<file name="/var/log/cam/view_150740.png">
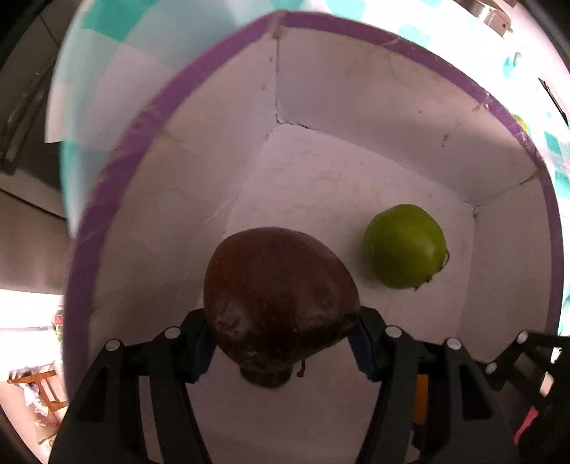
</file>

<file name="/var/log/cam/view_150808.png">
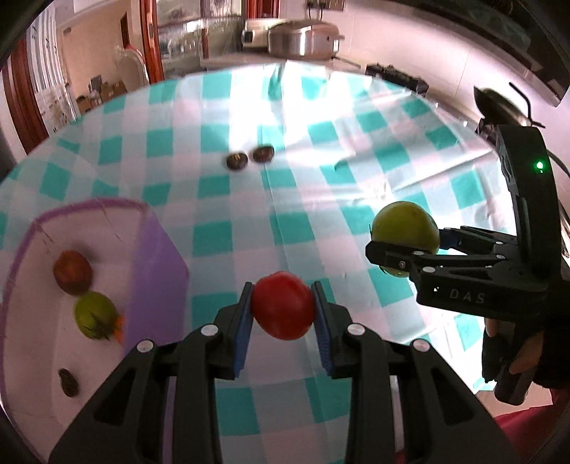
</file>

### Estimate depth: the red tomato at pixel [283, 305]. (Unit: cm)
10.0

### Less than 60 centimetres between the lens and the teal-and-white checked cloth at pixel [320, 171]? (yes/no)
yes

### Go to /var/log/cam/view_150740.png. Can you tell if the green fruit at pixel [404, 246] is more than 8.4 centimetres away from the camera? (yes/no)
yes

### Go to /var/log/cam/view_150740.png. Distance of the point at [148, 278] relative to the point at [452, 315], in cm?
23.9

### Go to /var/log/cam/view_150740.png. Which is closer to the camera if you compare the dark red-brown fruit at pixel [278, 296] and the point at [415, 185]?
dark red-brown fruit at pixel [278, 296]

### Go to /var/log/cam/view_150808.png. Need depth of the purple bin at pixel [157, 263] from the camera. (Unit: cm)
16.9

